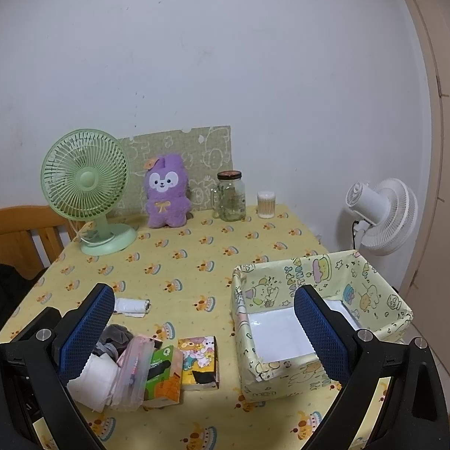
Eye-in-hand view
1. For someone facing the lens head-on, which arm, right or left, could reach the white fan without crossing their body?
left
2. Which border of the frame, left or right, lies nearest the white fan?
right
